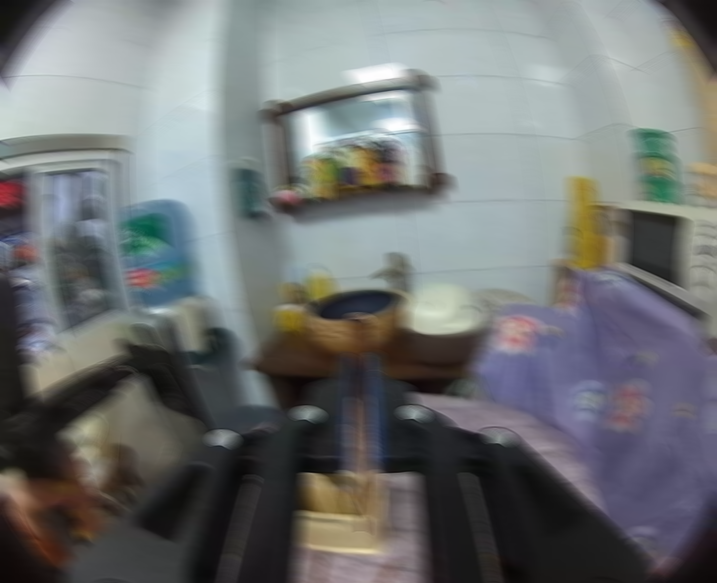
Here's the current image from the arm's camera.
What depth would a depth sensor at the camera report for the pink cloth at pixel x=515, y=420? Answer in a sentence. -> That's 48.3 cm.
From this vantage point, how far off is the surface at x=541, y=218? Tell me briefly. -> Somewhere near 98.7 cm.
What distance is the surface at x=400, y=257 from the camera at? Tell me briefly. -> Maybe 110.6 cm.
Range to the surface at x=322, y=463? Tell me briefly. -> Looks like 6.2 cm.
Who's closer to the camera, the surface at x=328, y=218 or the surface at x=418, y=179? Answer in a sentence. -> The closer one is the surface at x=418, y=179.
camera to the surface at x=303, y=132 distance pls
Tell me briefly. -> 113.2 cm, roughly.
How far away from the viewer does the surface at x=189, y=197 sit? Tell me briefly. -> 89.7 cm or so.
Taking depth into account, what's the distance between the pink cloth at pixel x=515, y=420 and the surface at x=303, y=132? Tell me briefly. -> Roughly 136.0 cm.
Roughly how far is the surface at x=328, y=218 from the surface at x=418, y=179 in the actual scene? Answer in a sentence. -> It's about 44.0 cm.
